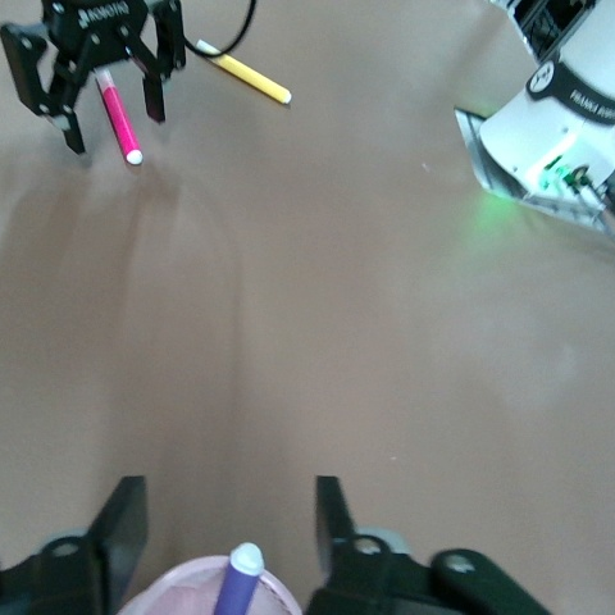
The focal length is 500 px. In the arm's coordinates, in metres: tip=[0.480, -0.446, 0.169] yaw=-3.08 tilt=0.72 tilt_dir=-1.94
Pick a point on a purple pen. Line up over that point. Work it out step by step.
Purple pen: at (237, 582)
Going straight down, the gripper lands at: (147, 558)
Error right in the picture ≈ 0.013 m
Error up in the picture ≈ -0.022 m
Picture right, in the arm's axes = (cos(yaw), sin(yaw)) = (cos(-3.08), sin(-3.08)) = (-0.998, -0.062)
Picture up, in the arm's axes = (-sin(yaw), cos(yaw)) = (0.062, -0.998)
Move = error right × picture right + error up × picture up = 0.013 × (-0.998, -0.062) + (-0.022) × (0.062, -0.998) = (-0.014, 0.021) m
Target = tip + move = (0.480, -0.446) + (-0.014, 0.021) = (0.466, -0.425) m
Length of the move = √((-0.014)² + 0.021²) = 0.025 m
Lined up already (within 0.02 m)? 0.025 ≥ 0.02, so no
